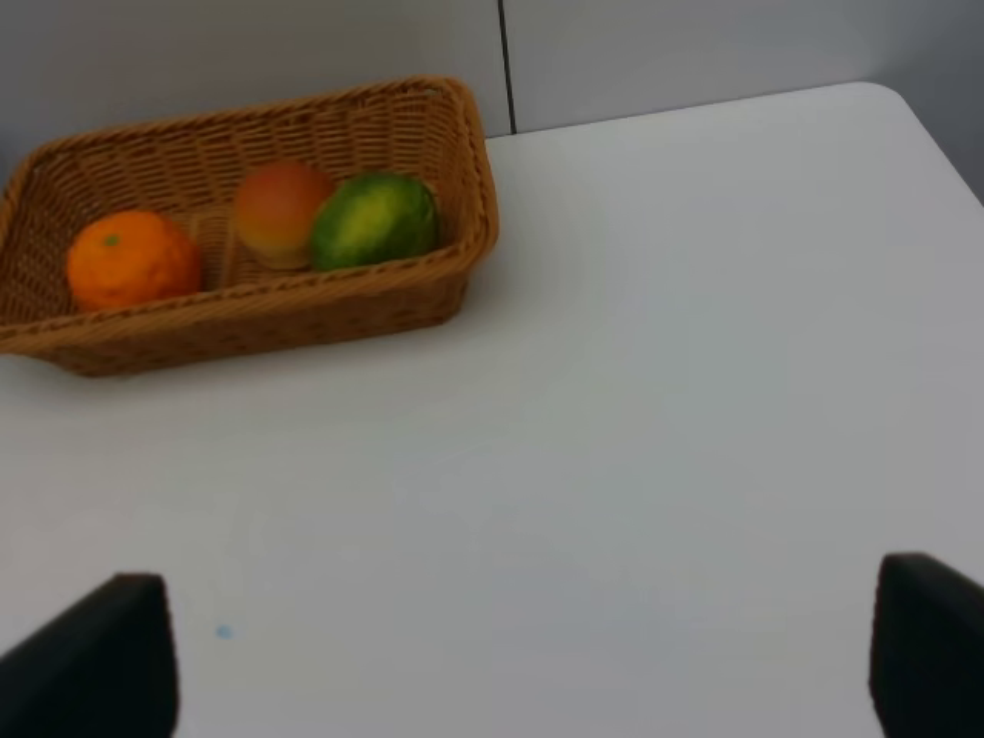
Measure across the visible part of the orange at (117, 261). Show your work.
Actual span: about 7.3 cm
Edge pixels: (66, 274), (197, 243)
Span in pixels = sqrt((197 - 66)^2 + (274 - 243)^2) = 135 px
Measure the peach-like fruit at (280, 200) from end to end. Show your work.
Actual span: about 6.0 cm
Edge pixels: (260, 254), (296, 162)
Span in pixels = sqrt((296 - 260)^2 + (254 - 162)^2) = 99 px
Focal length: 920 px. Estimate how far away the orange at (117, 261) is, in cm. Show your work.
Depth = focal length * actual span / span in pixels = 920 * 7.3 / 135 = 49.7 cm
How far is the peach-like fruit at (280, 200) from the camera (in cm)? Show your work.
Depth = focal length * actual span / span in pixels = 920 * 6.0 / 99 = 55.8 cm
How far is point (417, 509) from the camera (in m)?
0.456
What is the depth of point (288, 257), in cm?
55.3
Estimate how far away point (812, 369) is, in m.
0.486
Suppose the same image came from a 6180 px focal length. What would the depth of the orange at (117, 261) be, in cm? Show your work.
Depth = focal length * actual span / span in pixels = 6180 * 7.3 / 135 = 334.2 cm
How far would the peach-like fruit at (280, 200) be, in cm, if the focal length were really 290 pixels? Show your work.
Depth = focal length * actual span / span in pixels = 290 * 6.0 / 99 = 17.6 cm
